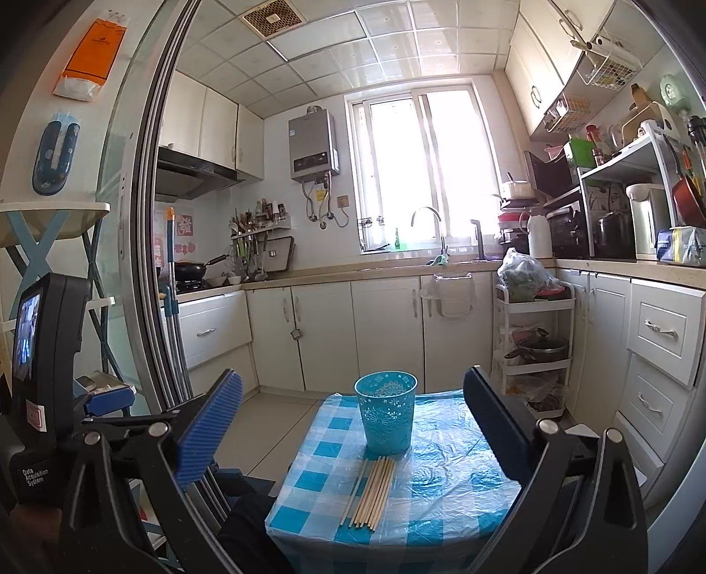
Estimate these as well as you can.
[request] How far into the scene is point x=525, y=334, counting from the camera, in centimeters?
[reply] Point x=525, y=334 sits about 111.0 centimeters away.
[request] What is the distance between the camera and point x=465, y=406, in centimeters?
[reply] Point x=465, y=406 sits about 64.7 centimeters away.
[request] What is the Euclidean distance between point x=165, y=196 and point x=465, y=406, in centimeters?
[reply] About 213.7 centimeters apart.
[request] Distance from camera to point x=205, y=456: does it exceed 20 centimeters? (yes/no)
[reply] no
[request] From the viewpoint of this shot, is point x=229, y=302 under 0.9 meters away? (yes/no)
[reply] no
